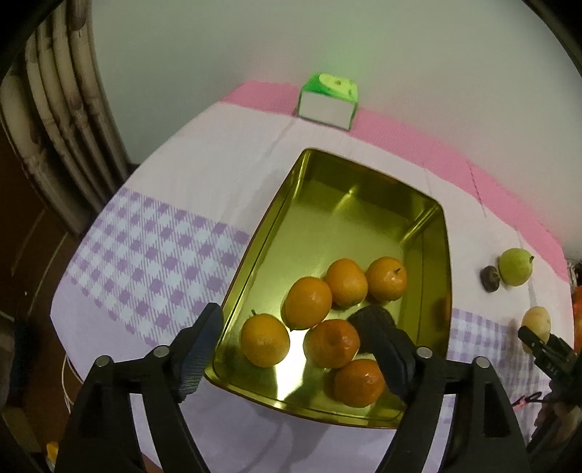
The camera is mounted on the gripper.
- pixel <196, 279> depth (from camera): 0.186 meters
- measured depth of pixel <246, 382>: 0.150 meters
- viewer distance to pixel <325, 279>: 0.182 meters
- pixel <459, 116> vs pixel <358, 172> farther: pixel <459, 116>
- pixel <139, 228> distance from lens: 0.202 meters
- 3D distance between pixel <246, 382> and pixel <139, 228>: 0.189 meters
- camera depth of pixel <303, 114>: 0.338 meters
